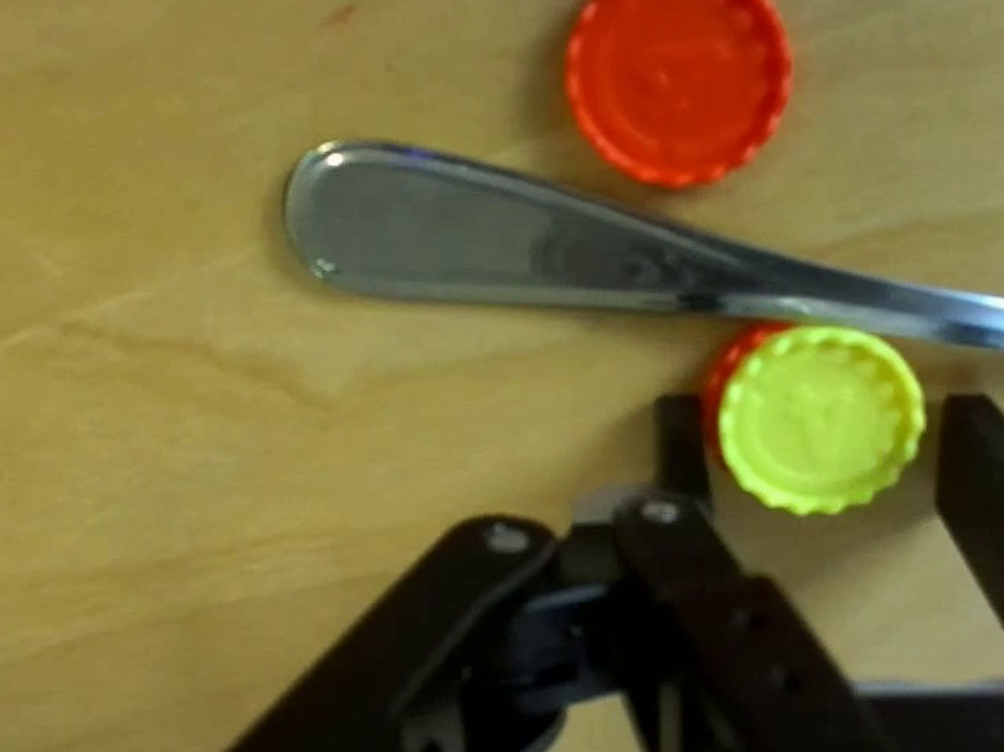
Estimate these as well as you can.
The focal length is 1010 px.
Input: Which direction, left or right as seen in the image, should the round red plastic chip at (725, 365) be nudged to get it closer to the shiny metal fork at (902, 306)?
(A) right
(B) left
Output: A
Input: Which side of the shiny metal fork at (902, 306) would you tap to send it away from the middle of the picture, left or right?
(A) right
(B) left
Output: B
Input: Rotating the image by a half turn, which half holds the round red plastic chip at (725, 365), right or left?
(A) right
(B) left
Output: B
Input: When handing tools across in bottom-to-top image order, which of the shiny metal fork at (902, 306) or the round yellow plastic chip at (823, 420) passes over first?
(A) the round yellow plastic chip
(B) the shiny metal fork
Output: A
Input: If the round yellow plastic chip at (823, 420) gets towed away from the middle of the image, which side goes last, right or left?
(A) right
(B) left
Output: B
